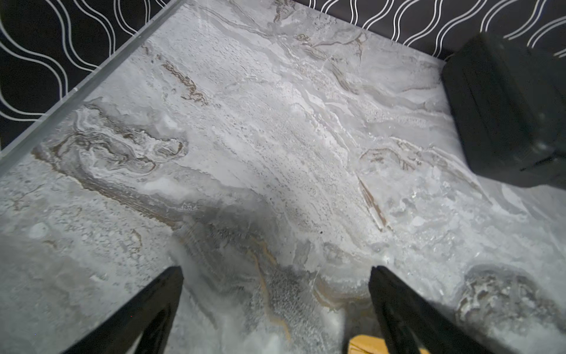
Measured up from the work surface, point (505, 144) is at 0.039m.
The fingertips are 0.062m off the work surface.
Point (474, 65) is 0.043m above the work surface.
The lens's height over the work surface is 0.168m.
